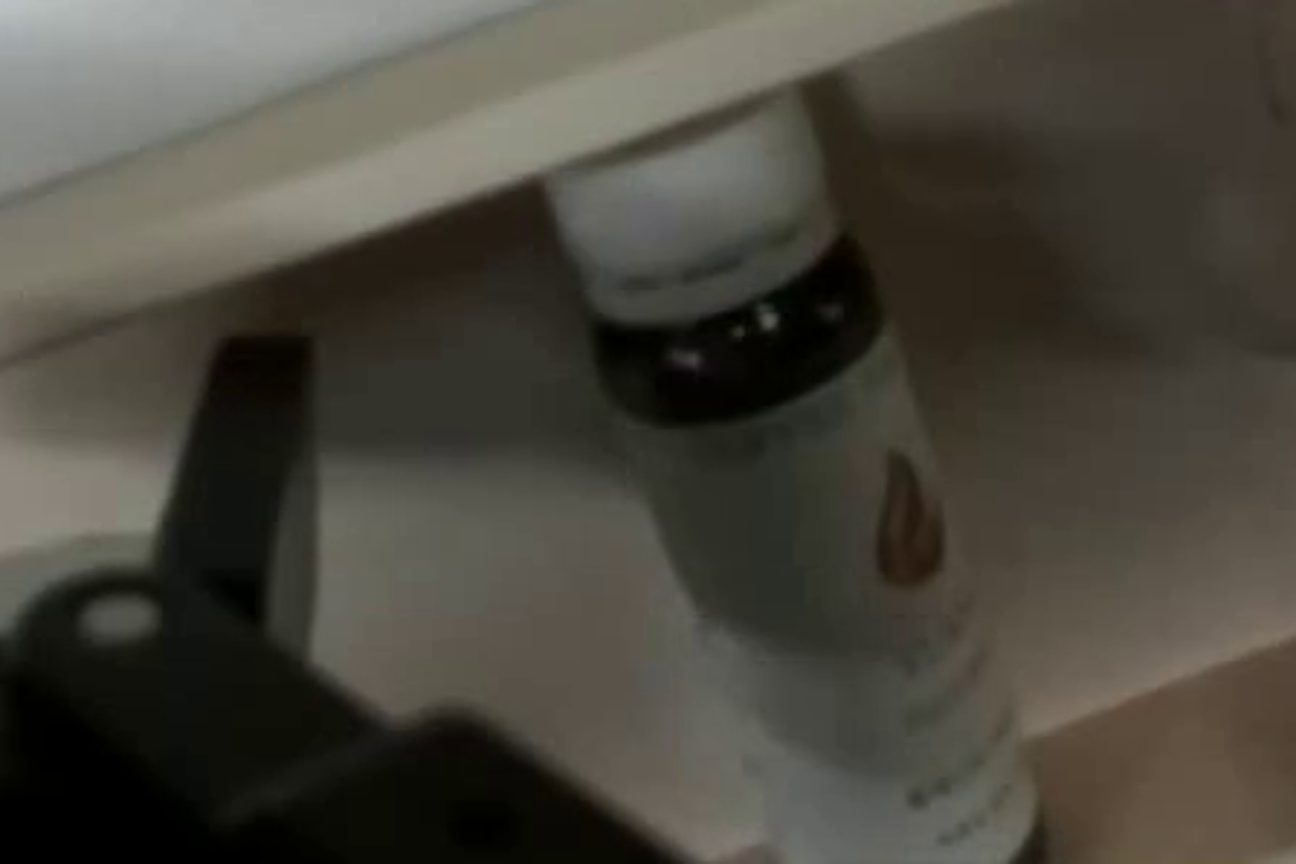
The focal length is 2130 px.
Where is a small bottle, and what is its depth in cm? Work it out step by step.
Position in the image: (737, 323)
Edge pixels: (668, 559), (934, 469)
Apparent span = sqrt((934 - 668)^2 + (559 - 469)^2) = 281 px
True span: about 2.3 cm
Distance = focal length * true span / apparent span = 2130 * 2.3 / 281 = 17.4 cm
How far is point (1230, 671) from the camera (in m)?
0.208
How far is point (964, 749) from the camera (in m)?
0.182
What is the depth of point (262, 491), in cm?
13.1
